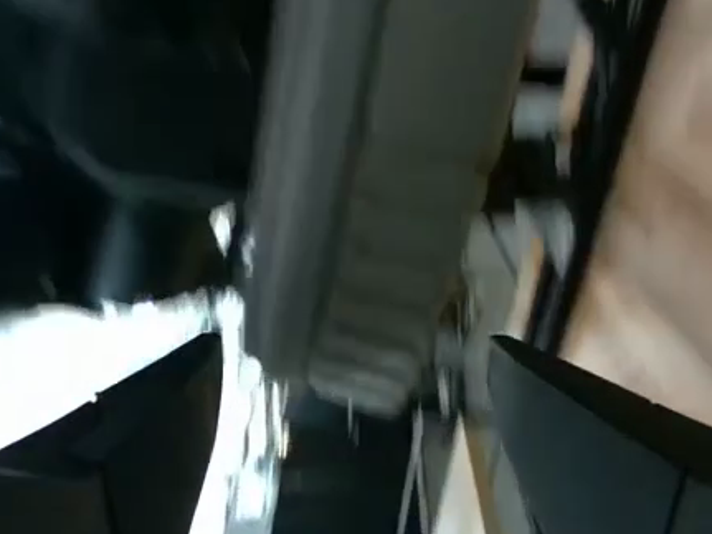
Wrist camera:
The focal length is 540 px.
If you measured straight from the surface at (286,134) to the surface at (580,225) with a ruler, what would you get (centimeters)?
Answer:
It's about 53 cm.
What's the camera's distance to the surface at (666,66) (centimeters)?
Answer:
46 cm from the camera.
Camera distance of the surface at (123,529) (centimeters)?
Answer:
It's roughly 6 cm from the lens.
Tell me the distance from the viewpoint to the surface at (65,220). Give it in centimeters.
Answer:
The surface at (65,220) sits about 18 cm away.
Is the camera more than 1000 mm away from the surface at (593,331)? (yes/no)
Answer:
No
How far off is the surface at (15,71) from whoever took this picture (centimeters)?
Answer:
The depth is 14 cm.
